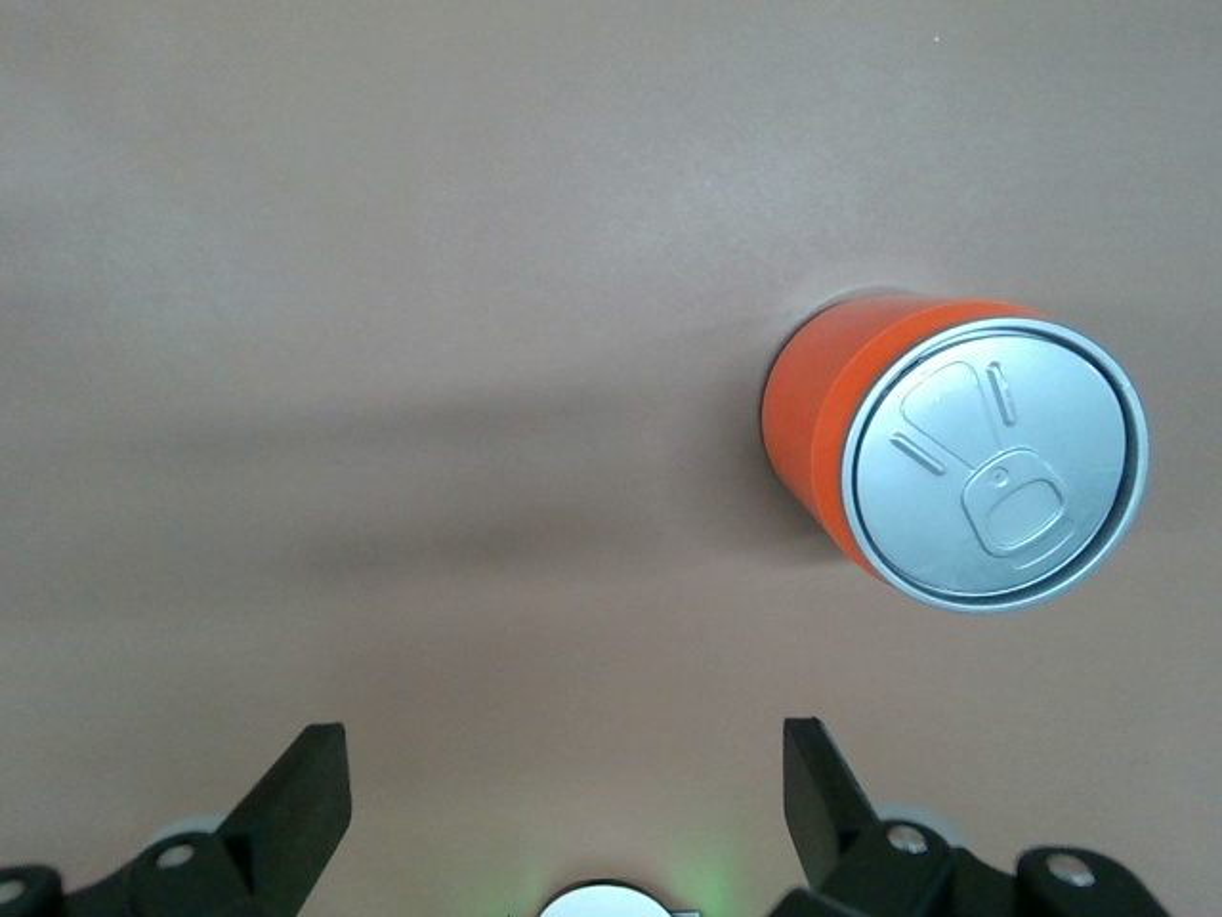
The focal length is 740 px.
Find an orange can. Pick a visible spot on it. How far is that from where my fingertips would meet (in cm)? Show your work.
Where the fingertips would meet: pixel (567, 730), depth ≈ 16.4 cm
Orange can: pixel (961, 440), depth ≈ 39.5 cm
Forward = object depth - fingertip depth = 39.5 - 16.4 = 23.1 cm
Right of the fingertips ≈ 19.6 cm
Down from the fingertips ≈ -7.1 cm
Total distance = √(forward² + right² + down²) = √(23.1² + 19.6² + (-7.1)²) = 31.1 cm
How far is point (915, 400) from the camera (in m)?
0.391
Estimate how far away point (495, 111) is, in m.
0.552
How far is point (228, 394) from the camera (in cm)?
60.3
